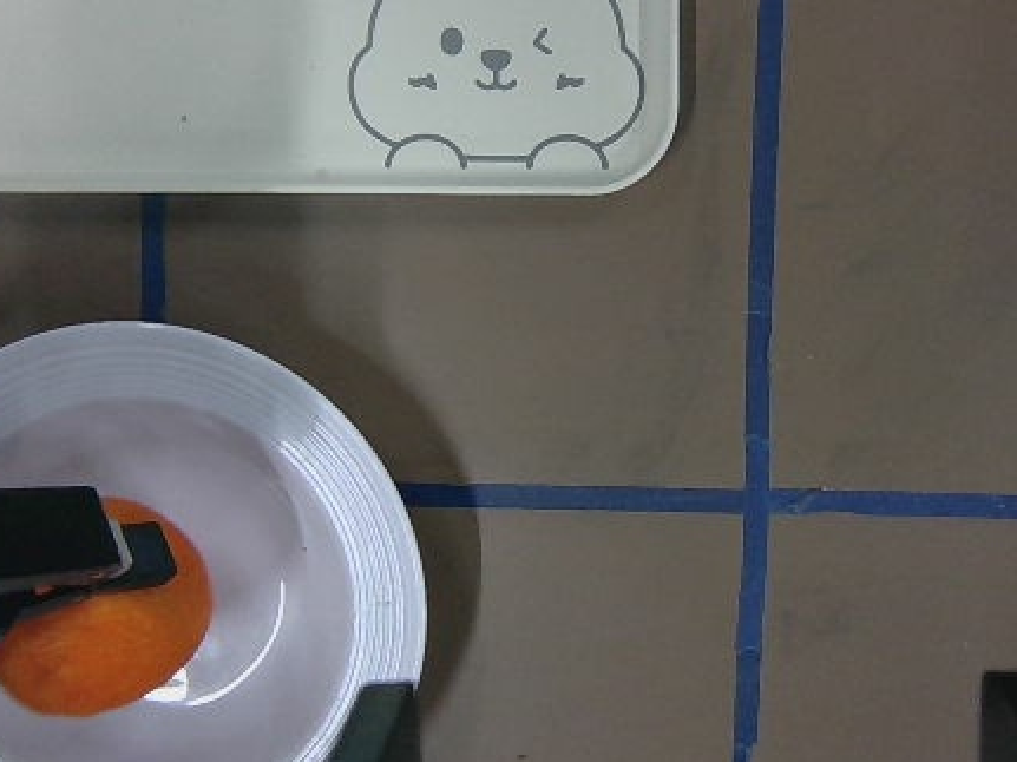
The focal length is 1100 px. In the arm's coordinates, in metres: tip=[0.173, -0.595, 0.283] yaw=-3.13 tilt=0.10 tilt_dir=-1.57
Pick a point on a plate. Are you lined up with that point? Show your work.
Plate: pixel (166, 416)
Spot straight below the gripper: (646, 459)
Error right in the picture ≈ -0.184 m
Error up in the picture ≈ 0.023 m
Picture right, in the arm's axes = (cos(yaw), sin(yaw)) = (cos(-3.13), sin(-3.13)) = (-1.000, -0.012)
Picture up, in the arm's axes = (-sin(yaw), cos(yaw)) = (0.012, -1.000)
Move = error right * picture right + error up * picture up = -0.184 * (-1.000, -0.012) + 0.023 * (0.012, -1.000) = (0.184, -0.021) m
Goal = tip + move = (0.173, -0.595) + (0.184, -0.021) = (0.357, -0.616) m
Length of the move = sqrt(0.184^2 + (-0.021)^2) = 0.185 m
Lined up (within 0.02 m)? 0.185 >= 0.02, so no
